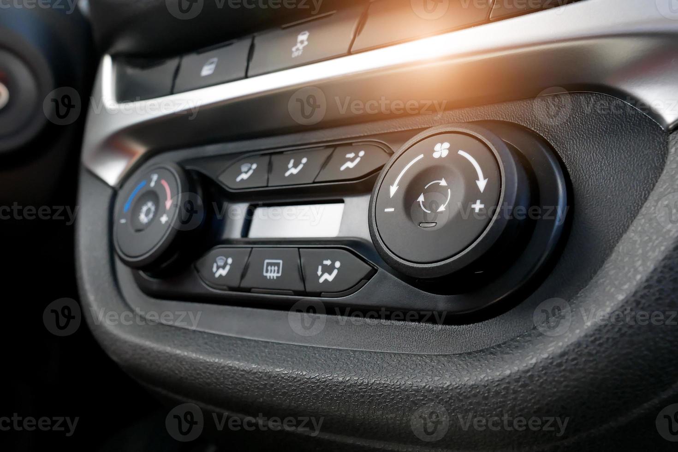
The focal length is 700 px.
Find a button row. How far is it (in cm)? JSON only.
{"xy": [282, 270], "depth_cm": 27.9}
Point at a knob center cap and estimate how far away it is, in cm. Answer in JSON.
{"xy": [437, 198], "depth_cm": 23.4}
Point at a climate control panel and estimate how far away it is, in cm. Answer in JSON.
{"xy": [350, 220], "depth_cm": 27.2}
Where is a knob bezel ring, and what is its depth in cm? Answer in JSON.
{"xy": [491, 229], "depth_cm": 21.9}
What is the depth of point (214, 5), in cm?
30.6
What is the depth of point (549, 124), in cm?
24.2
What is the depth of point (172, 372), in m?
0.301
